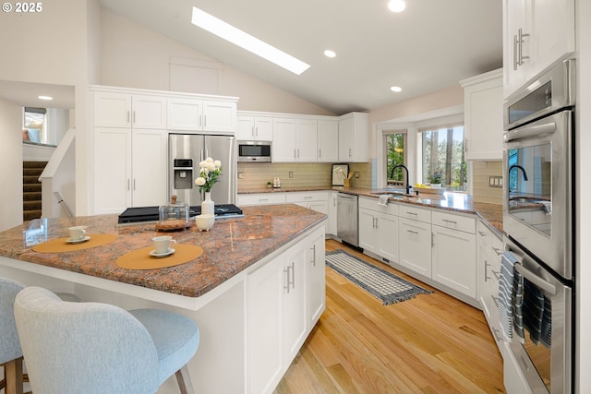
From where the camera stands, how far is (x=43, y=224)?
216 cm

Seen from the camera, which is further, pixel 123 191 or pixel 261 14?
pixel 123 191

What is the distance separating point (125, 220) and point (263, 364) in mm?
1358

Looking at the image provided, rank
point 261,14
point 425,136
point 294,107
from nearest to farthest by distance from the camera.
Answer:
point 261,14, point 425,136, point 294,107

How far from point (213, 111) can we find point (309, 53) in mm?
1557

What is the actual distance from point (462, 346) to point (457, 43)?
269cm

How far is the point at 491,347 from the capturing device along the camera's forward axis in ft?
7.16

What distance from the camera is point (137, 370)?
2.94ft

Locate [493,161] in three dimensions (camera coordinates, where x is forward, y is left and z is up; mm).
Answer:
(3359, -2097, 381)

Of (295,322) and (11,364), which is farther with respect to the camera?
(295,322)

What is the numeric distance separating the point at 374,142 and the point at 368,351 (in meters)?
3.85

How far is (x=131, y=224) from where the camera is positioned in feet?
7.02

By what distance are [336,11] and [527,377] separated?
10.5 feet

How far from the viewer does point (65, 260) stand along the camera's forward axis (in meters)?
1.33

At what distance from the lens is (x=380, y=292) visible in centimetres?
315

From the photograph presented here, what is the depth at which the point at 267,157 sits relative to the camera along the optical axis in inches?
210

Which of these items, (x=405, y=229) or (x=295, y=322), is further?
(x=405, y=229)

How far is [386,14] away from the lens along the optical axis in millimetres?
2949

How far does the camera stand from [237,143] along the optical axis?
16.7 ft

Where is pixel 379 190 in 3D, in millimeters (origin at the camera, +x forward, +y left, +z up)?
(5090, -1355, 104)

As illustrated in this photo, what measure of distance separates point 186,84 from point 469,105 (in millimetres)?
4112

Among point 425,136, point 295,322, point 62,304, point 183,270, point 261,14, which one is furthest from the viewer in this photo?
point 425,136

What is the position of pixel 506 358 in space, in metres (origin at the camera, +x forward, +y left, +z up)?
(1.62, -1.07, -0.82)
